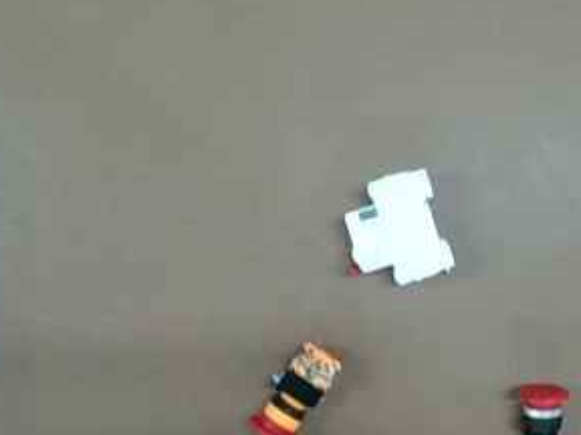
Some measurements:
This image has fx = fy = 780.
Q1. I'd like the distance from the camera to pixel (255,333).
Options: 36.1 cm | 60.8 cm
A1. 60.8 cm

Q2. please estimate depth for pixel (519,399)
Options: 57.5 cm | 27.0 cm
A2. 57.5 cm

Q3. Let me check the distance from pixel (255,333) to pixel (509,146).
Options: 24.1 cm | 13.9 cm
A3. 24.1 cm

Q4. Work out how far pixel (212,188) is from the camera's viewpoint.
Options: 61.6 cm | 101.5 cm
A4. 61.6 cm

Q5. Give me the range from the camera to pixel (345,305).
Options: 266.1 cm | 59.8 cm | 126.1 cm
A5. 59.8 cm

